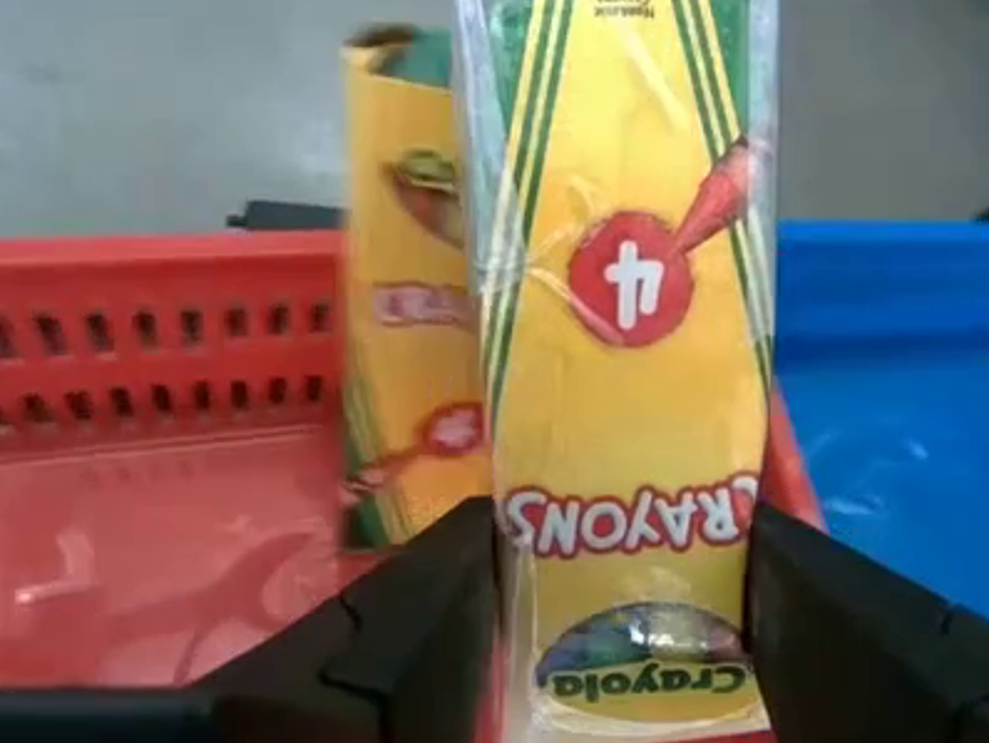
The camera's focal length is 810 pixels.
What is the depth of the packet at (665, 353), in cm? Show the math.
Real size ≈ 3.7 cm
Edge pixels: (481, 359), (769, 350)
Apparent size = sqrt((769 - 481)^2 + (359 - 350)^2) = 288 px
Distance = focal length * real size / apparent size = 810 * 3.7 / 288 = 10.4 cm
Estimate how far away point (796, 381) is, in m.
0.22
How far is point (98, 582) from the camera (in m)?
0.15
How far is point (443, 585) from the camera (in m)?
0.08
